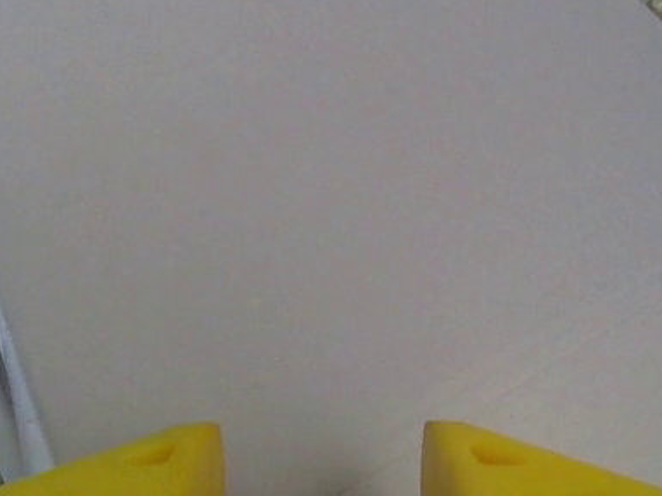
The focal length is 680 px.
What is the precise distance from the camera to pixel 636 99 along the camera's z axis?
18.3 centimetres

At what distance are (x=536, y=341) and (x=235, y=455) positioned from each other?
6.3cm

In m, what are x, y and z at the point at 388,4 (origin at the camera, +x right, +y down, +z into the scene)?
(0.015, -0.065, 0.177)

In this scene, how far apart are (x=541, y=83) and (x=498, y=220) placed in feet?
0.160

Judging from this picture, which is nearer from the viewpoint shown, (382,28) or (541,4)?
(382,28)

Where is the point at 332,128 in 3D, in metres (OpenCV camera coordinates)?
(0.000, -0.027, 0.151)

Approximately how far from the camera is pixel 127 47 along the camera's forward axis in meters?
0.148

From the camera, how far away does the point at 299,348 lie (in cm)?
12.4

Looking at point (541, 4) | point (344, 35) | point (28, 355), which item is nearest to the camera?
point (28, 355)

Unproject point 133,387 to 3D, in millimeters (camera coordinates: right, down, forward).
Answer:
(-33, 23, 113)

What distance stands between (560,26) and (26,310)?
0.158 m

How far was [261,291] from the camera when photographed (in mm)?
127

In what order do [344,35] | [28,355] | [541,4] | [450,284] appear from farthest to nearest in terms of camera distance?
[541,4] → [344,35] → [450,284] → [28,355]

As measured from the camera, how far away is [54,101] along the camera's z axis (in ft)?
0.449

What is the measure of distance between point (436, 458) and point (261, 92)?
95mm

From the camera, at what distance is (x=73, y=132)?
0.134m

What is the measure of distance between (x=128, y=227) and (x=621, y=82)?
0.137m

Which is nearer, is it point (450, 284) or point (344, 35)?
point (450, 284)

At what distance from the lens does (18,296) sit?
116 millimetres

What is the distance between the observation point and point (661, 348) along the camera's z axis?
0.471 feet

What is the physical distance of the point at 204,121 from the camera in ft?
0.470

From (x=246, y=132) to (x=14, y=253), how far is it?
0.172 ft

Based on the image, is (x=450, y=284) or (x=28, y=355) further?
(x=450, y=284)
